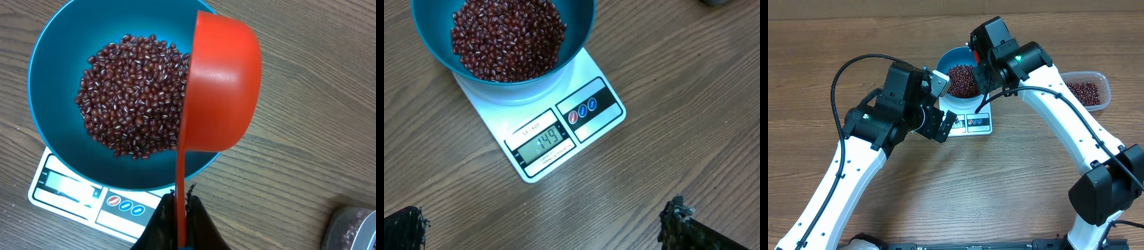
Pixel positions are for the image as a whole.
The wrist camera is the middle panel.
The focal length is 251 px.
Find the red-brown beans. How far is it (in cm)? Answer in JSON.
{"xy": [506, 36], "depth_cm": 26.2}
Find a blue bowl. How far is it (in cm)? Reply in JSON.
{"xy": [424, 16], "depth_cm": 22.8}
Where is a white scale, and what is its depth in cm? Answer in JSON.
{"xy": [597, 75], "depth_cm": 30.5}
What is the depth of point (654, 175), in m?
0.314
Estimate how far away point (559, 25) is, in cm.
28.3
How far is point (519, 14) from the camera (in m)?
0.272
